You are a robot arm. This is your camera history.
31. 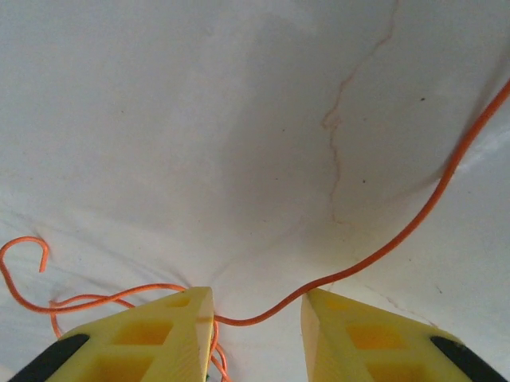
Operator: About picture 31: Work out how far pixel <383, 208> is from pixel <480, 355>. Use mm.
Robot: 65 millimeters.
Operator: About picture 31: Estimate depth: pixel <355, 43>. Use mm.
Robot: 64 millimeters.
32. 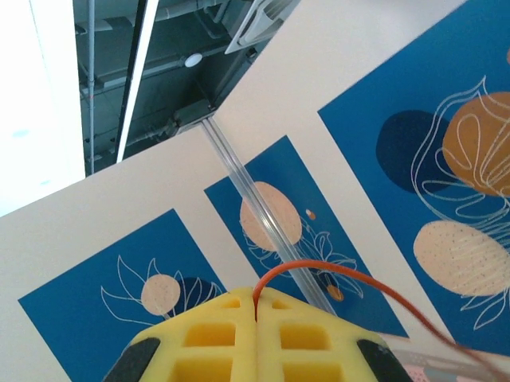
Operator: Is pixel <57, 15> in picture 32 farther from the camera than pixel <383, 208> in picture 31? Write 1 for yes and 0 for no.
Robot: 1
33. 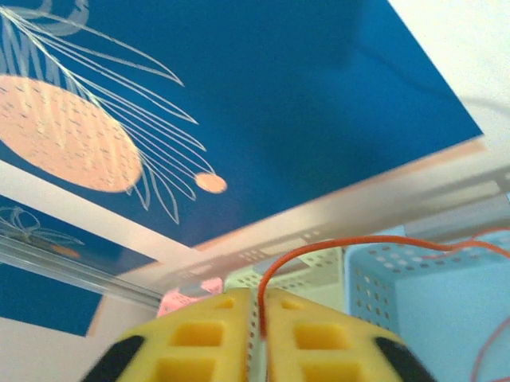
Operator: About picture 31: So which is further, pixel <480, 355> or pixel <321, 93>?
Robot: Pixel <480, 355>.
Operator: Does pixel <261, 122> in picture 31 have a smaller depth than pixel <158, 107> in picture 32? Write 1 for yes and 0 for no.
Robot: 1
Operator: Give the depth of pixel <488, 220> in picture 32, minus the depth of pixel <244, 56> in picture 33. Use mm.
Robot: 310 millimeters.
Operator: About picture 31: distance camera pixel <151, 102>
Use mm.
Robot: 83 millimeters.
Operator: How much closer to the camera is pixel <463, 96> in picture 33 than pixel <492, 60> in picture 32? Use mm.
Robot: 214 millimeters.
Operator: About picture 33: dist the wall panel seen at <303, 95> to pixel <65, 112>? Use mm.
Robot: 216 millimeters.
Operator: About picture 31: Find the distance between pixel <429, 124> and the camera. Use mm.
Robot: 68 millimeters.
